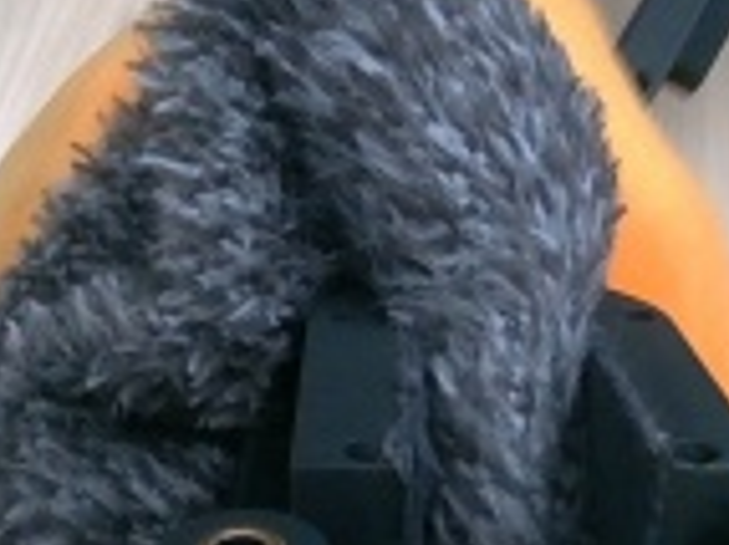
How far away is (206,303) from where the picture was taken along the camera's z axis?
94 mm

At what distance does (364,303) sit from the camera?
3.73 inches

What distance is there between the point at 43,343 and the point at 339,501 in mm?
36

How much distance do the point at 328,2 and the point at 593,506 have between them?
0.045 m

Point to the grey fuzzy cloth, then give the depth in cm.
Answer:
(323, 201), 9.4 cm

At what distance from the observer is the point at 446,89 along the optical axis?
0.088 meters

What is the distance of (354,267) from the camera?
0.095 metres

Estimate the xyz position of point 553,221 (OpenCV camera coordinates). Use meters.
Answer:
(0.015, -0.004, 0.089)

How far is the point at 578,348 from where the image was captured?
3.57 inches

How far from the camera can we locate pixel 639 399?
8.1 centimetres

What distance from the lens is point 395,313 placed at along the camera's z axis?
9.1 cm

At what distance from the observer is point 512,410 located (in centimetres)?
8.7

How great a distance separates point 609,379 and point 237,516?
0.031 metres

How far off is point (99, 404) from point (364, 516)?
3.3cm

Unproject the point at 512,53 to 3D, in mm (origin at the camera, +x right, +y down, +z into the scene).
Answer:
(12, -18, 91)
